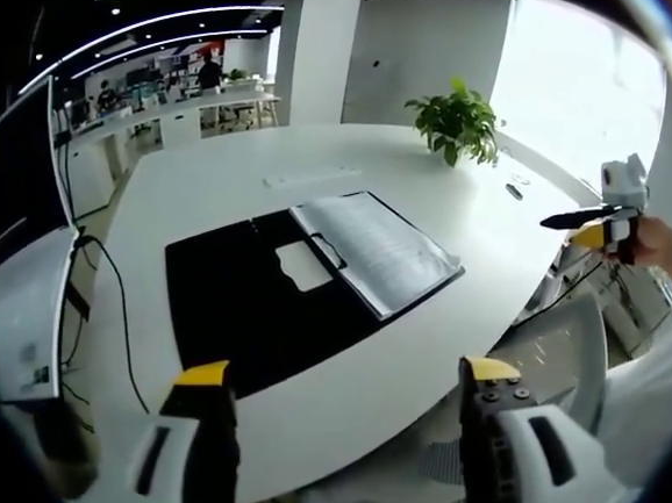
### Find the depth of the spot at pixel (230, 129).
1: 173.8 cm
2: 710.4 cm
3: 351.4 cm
3

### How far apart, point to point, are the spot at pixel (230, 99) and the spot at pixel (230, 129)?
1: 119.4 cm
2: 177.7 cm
2

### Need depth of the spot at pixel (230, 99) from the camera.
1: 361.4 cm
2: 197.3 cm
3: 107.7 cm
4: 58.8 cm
2

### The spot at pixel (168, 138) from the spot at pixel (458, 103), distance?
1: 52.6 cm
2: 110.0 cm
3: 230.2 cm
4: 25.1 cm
3

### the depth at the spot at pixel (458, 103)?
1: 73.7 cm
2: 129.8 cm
1

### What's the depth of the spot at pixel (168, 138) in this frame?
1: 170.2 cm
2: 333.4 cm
1

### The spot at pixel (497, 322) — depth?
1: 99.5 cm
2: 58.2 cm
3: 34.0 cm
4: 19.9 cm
3

